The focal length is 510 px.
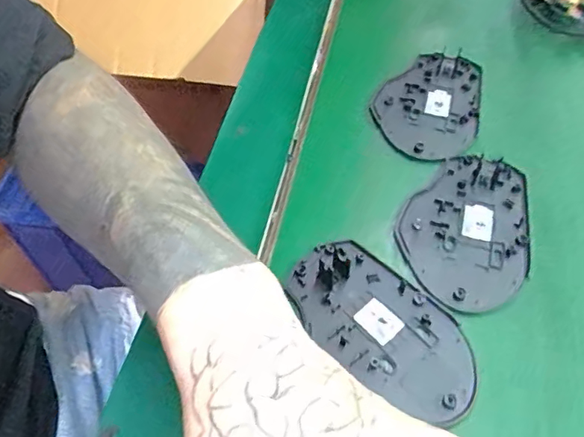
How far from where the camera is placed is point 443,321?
0.882 ft

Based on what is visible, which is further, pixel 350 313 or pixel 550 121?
pixel 550 121

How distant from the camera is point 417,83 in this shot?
0.385 m

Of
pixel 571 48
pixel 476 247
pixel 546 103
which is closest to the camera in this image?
pixel 476 247

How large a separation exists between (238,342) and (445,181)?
0.192 m

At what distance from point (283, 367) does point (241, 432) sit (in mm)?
27

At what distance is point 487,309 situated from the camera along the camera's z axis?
0.898 ft

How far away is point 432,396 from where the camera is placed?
0.803 ft

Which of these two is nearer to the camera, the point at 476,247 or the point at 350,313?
the point at 350,313

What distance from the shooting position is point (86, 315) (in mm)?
420

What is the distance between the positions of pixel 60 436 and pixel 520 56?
0.496 metres

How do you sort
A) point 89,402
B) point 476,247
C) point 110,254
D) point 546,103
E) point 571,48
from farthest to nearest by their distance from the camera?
1. point 546,103
2. point 571,48
3. point 89,402
4. point 476,247
5. point 110,254

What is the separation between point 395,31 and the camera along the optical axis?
665 mm

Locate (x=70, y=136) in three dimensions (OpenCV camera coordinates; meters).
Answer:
(-0.113, -0.042, 0.261)

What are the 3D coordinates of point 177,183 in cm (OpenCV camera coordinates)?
(-5.6, -1.7, 25.1)

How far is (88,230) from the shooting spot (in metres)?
0.248

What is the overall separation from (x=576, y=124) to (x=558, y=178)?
0.071 m

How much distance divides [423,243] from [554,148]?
0.335 m

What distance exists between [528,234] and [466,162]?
0.063 m

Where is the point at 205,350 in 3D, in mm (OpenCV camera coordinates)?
(-32, 49, 191)

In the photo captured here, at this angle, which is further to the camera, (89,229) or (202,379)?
(89,229)

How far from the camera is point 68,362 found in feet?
1.247

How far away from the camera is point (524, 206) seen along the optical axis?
0.315m
